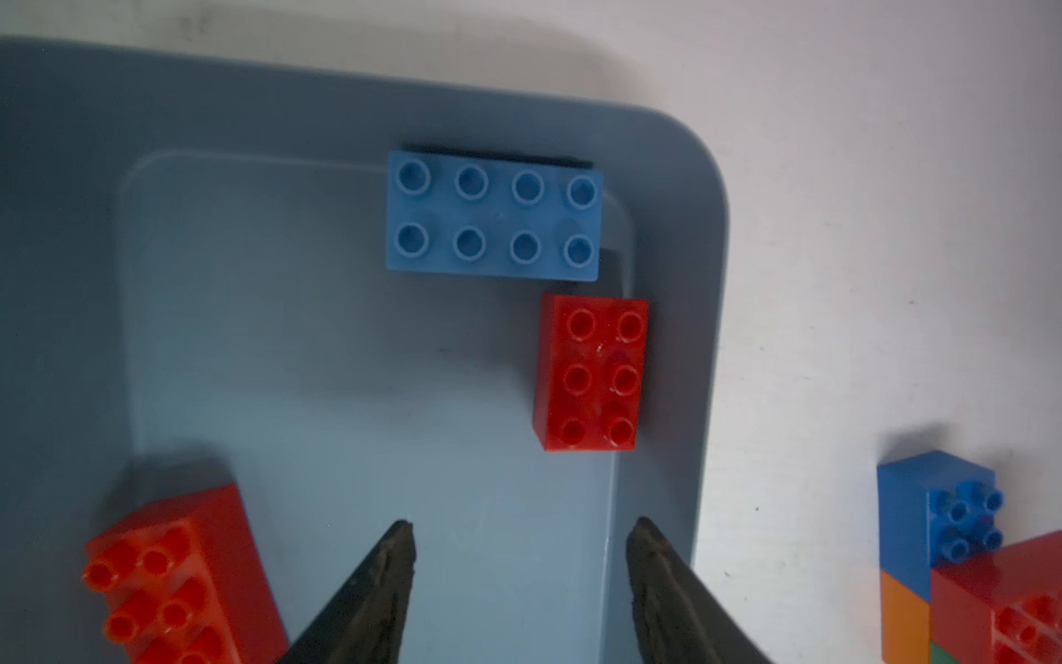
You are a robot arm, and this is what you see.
Next: overall length of the light blue brick @ (x=521, y=227). (Unit: millimetres) Format: JSON
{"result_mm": 62}
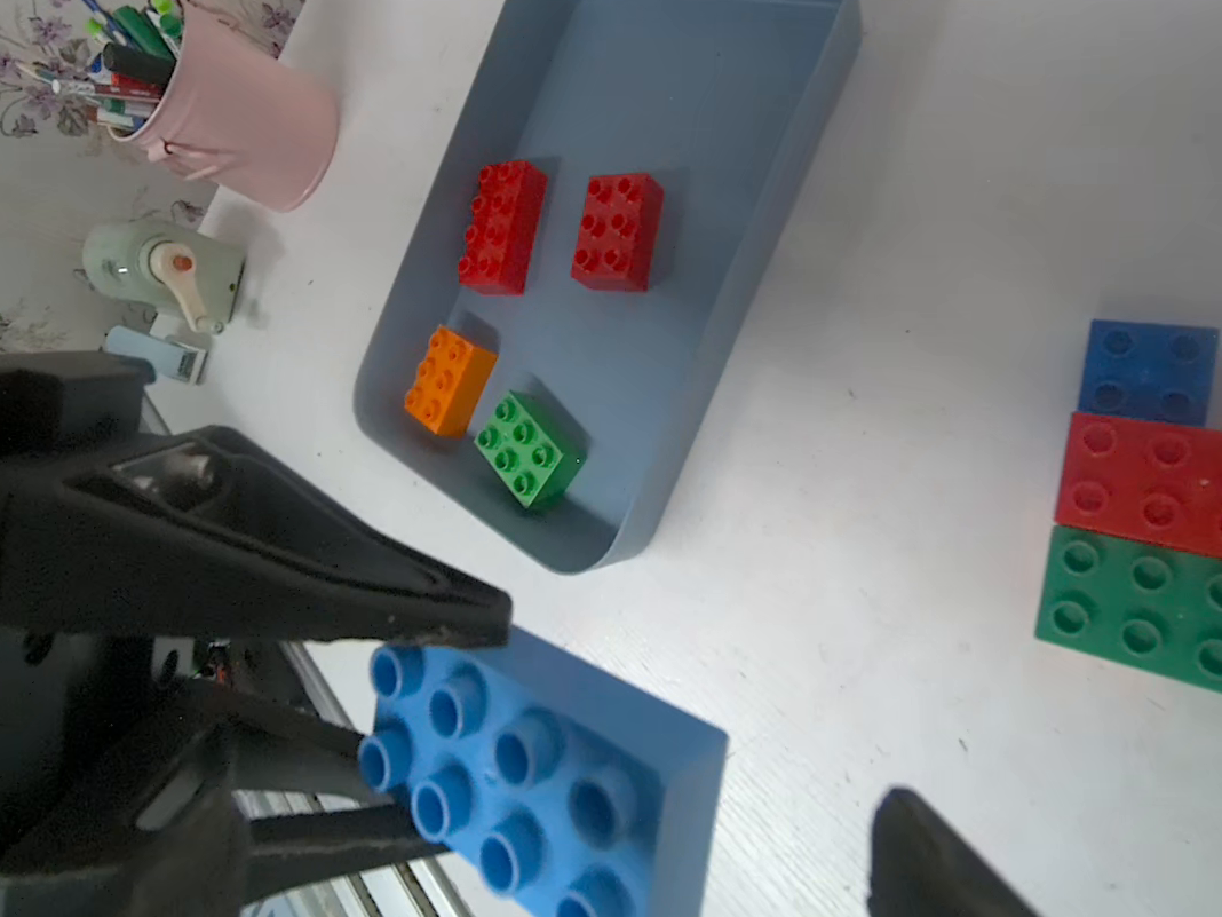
Next: overall length of the blue square brick @ (x=545, y=769). (Unit: millimetres) Format: JSON
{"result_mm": 66}
